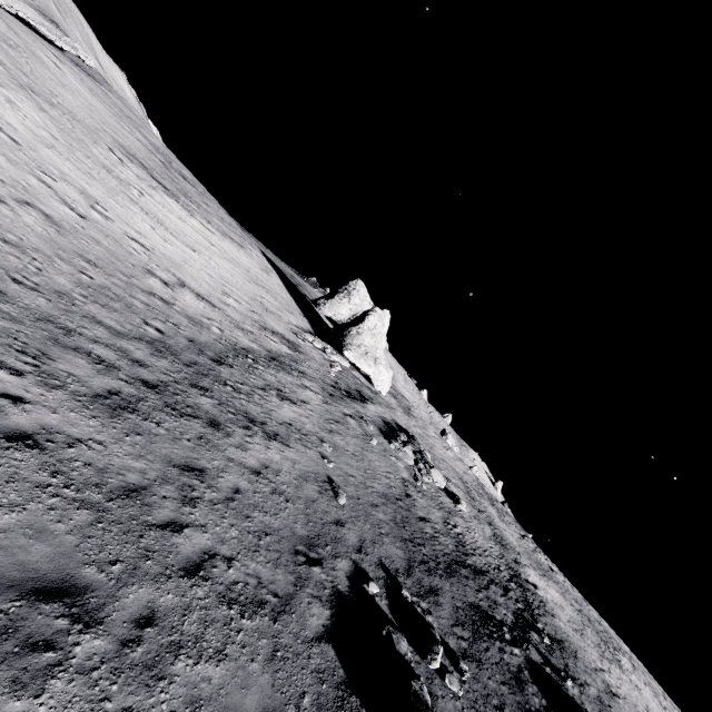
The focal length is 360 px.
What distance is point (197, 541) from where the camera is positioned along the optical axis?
7.71 meters

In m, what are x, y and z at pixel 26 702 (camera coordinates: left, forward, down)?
(3.84, 4.14, 4.03)

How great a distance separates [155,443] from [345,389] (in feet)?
52.9

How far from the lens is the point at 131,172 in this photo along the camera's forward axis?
920 inches

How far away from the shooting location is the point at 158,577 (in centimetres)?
646

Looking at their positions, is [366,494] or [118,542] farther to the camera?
[366,494]

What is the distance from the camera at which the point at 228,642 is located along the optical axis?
6422 mm

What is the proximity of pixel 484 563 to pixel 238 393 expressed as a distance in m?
14.4

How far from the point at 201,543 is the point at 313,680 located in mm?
3463

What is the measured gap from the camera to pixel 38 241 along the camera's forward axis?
12.0m

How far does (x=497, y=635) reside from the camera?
13.0 meters

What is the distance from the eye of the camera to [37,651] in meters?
4.56

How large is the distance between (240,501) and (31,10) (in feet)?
232

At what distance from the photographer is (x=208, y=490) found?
916cm

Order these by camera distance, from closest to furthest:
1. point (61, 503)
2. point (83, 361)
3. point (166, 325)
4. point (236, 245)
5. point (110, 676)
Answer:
1. point (110, 676)
2. point (61, 503)
3. point (83, 361)
4. point (166, 325)
5. point (236, 245)

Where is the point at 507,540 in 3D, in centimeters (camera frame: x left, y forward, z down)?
(-1050, 2461, 1273)

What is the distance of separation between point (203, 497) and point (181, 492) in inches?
21.9

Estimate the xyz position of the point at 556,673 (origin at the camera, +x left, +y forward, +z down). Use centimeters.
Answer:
(-771, 1367, 1220)

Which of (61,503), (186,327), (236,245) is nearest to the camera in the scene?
(61,503)

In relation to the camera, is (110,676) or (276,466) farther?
(276,466)

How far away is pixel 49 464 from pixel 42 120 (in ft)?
67.8

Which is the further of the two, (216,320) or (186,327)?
(216,320)

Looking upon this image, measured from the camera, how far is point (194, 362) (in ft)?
44.9
